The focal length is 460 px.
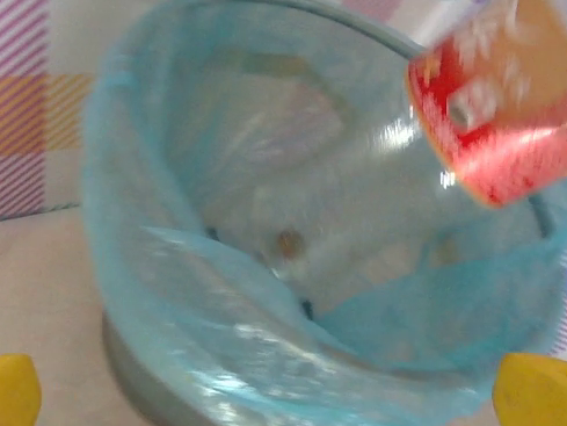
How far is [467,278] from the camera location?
266 mm

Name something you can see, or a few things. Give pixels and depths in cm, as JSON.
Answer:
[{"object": "light blue liner", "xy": [246, 344], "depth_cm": 15.8}]

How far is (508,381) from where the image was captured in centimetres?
9.1

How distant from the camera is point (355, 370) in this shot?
16.4cm

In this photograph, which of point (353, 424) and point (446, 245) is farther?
point (446, 245)

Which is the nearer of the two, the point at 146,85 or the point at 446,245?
the point at 146,85

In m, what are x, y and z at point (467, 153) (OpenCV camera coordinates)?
(0.058, -0.019, 0.145)

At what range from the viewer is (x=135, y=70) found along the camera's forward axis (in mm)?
204

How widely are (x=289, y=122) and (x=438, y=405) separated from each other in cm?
26.0

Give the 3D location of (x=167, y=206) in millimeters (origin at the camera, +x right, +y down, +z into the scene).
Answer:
(-43, -3, 167)

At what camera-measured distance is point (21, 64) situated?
0.317 metres

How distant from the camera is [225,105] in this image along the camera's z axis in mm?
342

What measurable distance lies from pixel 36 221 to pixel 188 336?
0.360 meters

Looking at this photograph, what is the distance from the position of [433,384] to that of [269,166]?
0.270 meters

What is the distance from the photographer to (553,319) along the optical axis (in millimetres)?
221

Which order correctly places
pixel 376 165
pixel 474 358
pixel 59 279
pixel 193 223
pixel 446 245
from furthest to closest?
1. pixel 59 279
2. pixel 376 165
3. pixel 446 245
4. pixel 474 358
5. pixel 193 223

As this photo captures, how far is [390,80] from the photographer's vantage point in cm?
33.8

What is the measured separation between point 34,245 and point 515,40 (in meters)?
0.431
